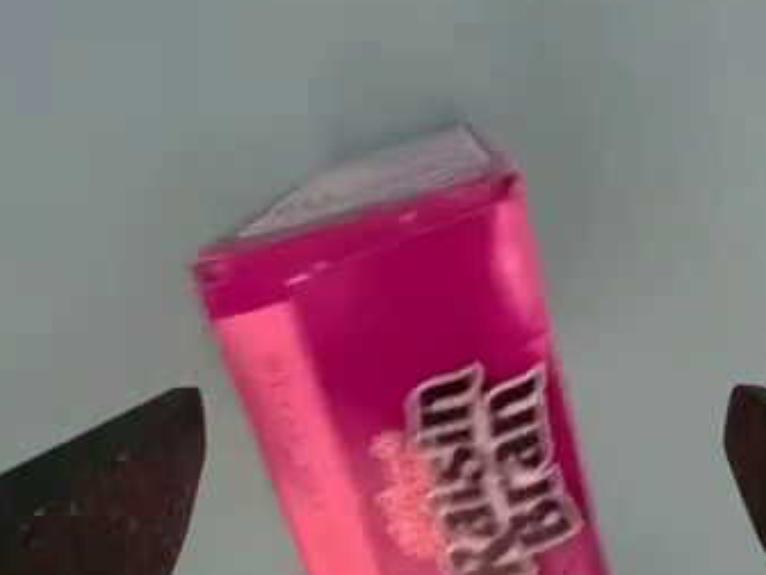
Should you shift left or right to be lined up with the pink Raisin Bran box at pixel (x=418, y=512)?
Left

